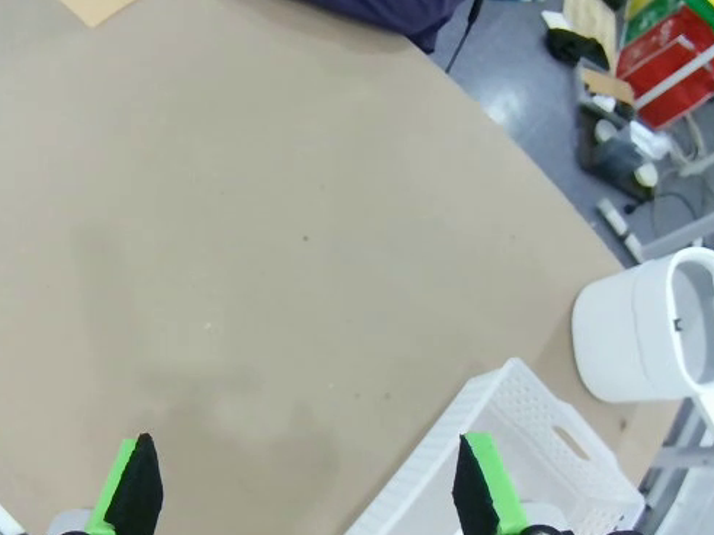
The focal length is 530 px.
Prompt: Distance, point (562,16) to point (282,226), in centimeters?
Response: 196.7 cm.

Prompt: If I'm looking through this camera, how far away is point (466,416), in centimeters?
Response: 39.1 cm.

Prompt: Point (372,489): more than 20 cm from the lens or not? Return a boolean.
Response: True

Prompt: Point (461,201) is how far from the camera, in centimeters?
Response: 51.1 cm.

